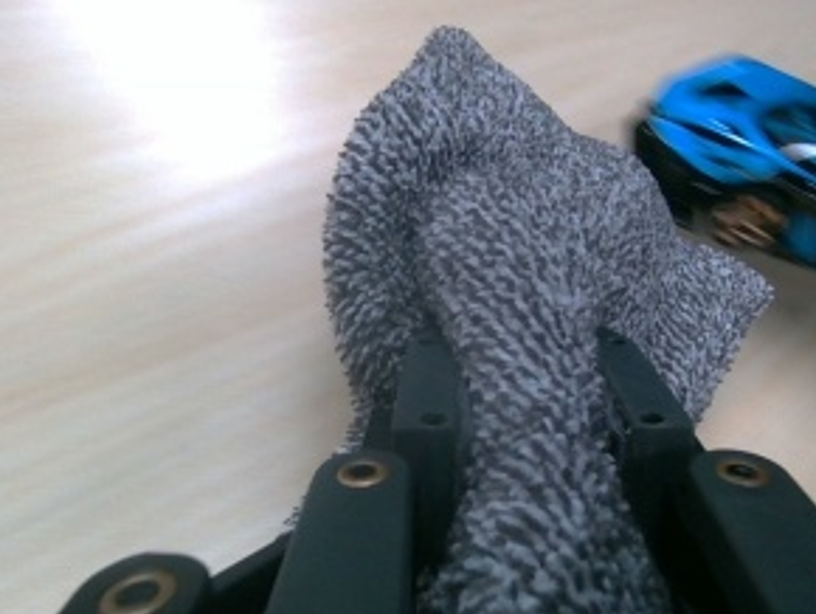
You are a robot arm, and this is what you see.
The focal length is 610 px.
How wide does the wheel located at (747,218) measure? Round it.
0.02 meters
